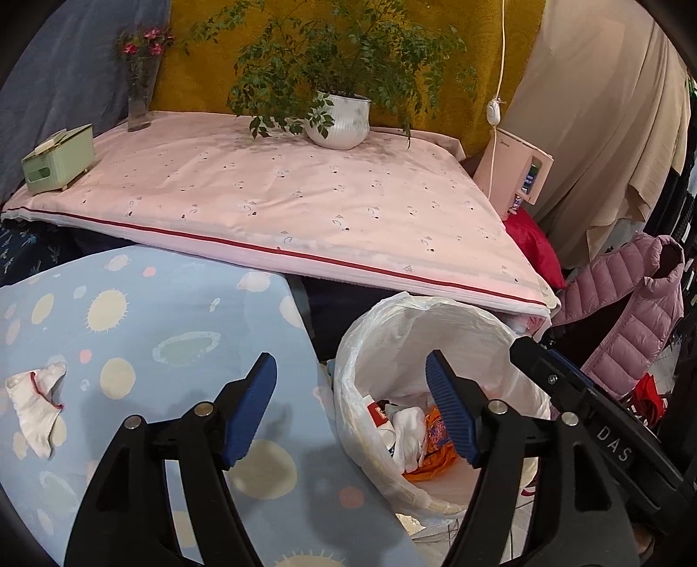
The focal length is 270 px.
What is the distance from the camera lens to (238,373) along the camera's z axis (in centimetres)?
21.5

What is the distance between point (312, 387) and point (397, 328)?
0.455ft

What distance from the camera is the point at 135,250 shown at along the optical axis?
28.5 cm

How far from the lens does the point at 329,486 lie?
16.1cm

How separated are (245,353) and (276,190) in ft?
0.87

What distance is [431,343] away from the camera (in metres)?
0.35

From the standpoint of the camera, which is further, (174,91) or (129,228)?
(174,91)

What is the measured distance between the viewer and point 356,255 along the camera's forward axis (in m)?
0.31

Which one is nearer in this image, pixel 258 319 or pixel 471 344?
pixel 258 319

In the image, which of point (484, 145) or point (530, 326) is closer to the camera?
point (530, 326)

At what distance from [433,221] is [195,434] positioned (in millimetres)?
437

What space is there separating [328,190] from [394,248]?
167 mm

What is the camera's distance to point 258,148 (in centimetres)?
51.7

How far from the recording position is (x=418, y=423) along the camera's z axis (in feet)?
1.19

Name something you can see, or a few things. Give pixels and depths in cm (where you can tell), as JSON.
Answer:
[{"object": "potted plant", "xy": [338, 124], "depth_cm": 53.3}, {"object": "white plastic bag", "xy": [440, 323], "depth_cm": 32.9}, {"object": "pink jacket", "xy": [632, 314]}, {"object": "flower vase", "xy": [140, 100]}, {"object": "orange wrapper", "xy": [434, 454], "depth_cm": 32.4}, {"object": "blue spotted cloth", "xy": [144, 314], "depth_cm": 22.7}]

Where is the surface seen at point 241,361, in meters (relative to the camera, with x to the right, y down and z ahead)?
(-0.099, 0.072, 0.224)

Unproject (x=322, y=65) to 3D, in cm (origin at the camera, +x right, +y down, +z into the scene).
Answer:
(-6.5, -52.9, 49.3)

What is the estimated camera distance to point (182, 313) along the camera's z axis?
242 millimetres
